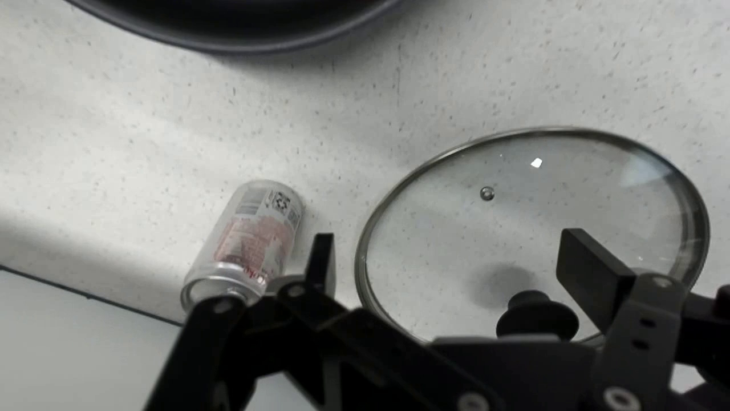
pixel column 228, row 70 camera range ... 10.8 in
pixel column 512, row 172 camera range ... 12.0 in
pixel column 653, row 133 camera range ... 11.1 in
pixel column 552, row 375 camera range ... 3.3 in
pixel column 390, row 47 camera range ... 10.2 in
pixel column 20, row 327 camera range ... 14.6 in
